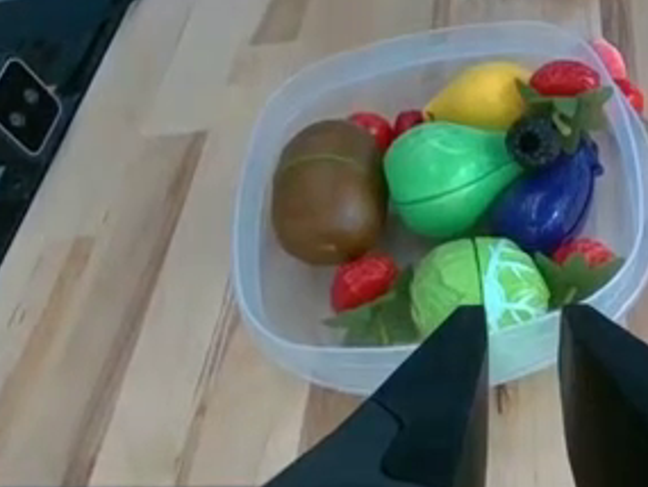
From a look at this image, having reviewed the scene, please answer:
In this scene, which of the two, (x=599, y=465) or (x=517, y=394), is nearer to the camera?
(x=599, y=465)

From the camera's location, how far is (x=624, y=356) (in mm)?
82

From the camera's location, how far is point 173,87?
46.4 centimetres

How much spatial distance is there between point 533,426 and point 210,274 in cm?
17.1

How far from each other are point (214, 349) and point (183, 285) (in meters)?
0.043

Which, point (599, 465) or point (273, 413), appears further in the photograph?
point (273, 413)

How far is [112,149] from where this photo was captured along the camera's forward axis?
0.446 meters

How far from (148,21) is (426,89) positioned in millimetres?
219

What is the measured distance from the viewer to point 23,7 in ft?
7.227

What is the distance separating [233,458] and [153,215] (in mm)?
147

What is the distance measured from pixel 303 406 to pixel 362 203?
86mm

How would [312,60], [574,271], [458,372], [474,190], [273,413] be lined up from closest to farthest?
[458,372] < [574,271] < [474,190] < [273,413] < [312,60]

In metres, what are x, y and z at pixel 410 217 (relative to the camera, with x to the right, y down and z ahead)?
(0.036, -0.011, 0.300)

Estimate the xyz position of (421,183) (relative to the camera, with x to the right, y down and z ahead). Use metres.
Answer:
(0.039, -0.024, 0.288)

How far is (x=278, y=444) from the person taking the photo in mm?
308

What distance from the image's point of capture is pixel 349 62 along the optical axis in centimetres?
42.0

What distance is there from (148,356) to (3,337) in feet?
0.268

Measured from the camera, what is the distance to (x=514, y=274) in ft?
0.841

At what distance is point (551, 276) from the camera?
26.5cm

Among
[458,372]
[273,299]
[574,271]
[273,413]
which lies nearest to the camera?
[458,372]

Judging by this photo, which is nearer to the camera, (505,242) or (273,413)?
(505,242)

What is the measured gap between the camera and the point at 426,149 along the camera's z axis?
29.0cm

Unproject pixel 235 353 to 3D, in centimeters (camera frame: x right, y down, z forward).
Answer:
(-3.7, 4.8, 34.0)
